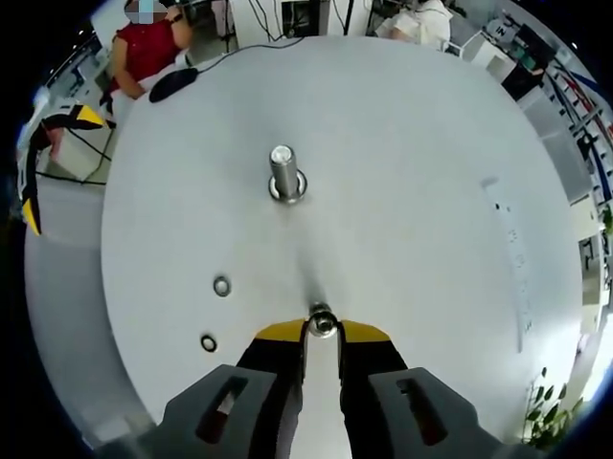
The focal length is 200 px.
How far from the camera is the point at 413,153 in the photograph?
0.220 m

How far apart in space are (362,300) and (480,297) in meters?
0.163

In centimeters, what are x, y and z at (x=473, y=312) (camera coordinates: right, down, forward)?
(19.4, 9.6, 17.7)

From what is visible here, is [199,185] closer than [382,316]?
No

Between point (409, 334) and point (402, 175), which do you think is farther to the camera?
point (402, 175)

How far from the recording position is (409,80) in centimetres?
26.5

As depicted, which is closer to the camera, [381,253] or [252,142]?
[381,253]

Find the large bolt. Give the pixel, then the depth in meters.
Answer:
(283,174), 0.148 meters

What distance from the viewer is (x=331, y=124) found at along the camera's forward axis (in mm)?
225

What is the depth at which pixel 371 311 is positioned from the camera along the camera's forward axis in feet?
0.582

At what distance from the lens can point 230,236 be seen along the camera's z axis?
0.190 meters

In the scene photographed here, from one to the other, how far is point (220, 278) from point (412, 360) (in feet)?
0.701

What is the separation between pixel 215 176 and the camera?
205 millimetres

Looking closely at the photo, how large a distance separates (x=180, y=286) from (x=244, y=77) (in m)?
0.326

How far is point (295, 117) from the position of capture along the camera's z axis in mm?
227

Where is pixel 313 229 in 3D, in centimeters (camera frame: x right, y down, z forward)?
(0.0, -0.4, 19.4)

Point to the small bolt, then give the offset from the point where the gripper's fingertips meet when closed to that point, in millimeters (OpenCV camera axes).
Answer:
(320,322), offset (0, -2, 2)

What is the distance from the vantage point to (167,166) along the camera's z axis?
0.208 meters

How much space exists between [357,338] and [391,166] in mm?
194
